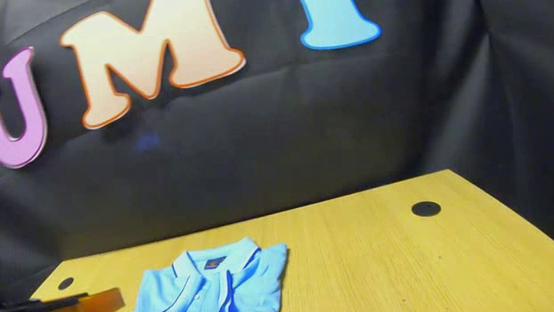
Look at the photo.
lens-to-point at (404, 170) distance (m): 0.614
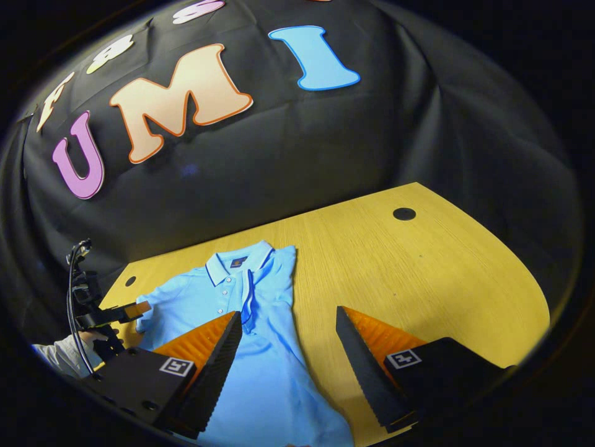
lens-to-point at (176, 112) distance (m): 0.340
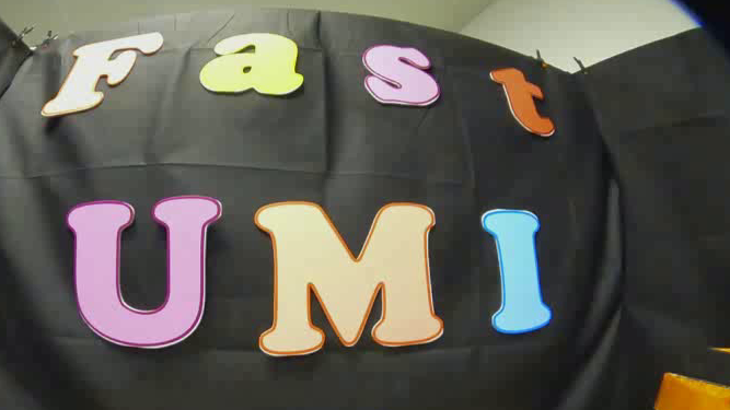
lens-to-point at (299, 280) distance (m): 0.565
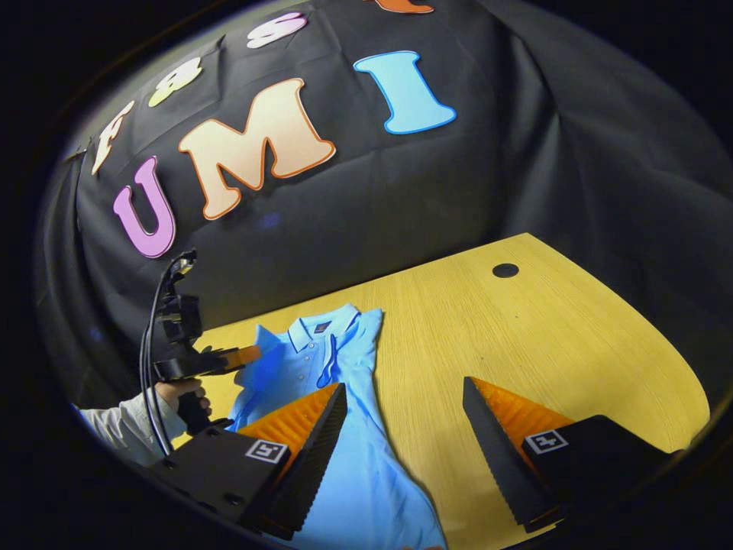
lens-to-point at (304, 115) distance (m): 0.426
